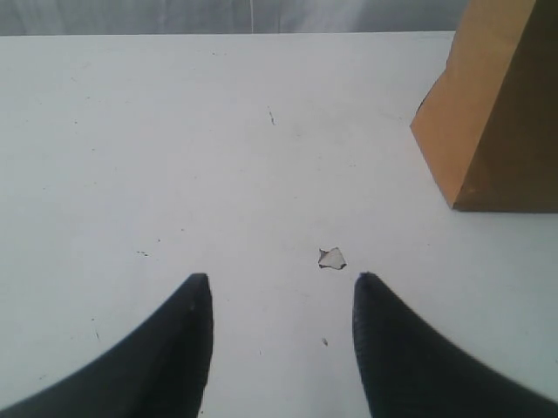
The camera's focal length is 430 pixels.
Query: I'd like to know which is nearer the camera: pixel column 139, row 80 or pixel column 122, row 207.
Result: pixel column 122, row 207
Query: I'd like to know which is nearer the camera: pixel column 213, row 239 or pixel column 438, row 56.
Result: pixel column 213, row 239
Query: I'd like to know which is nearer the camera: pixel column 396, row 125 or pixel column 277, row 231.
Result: pixel column 277, row 231
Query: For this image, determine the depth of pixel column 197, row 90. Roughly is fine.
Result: ~56 centimeters
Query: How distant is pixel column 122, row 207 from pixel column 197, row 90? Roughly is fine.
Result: ~23 centimeters
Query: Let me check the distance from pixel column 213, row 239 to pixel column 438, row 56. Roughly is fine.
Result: ~49 centimeters
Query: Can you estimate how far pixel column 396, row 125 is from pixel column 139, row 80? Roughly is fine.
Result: ~33 centimeters
